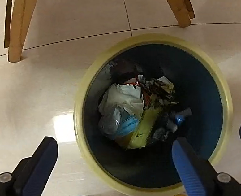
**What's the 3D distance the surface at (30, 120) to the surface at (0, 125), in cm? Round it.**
8 cm

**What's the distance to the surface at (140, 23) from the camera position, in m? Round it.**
0.42 m

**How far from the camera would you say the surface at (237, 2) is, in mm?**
431 mm

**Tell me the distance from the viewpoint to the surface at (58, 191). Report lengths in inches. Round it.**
15 in

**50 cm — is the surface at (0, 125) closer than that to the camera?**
yes

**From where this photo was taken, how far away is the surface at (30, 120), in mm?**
390 mm

